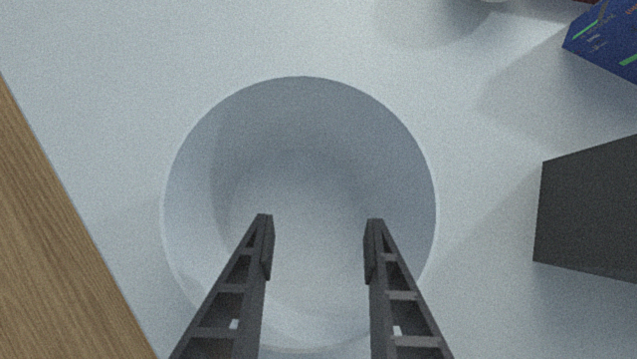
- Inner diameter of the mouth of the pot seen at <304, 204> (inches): 4.3 inches
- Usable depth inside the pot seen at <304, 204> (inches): 2.7 inches
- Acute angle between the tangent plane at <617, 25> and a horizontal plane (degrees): 90°
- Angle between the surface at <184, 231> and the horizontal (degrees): 81°
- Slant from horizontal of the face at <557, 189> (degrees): 90°
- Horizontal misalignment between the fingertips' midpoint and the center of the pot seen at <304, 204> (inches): 0.4 inches
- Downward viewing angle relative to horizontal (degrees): 80°
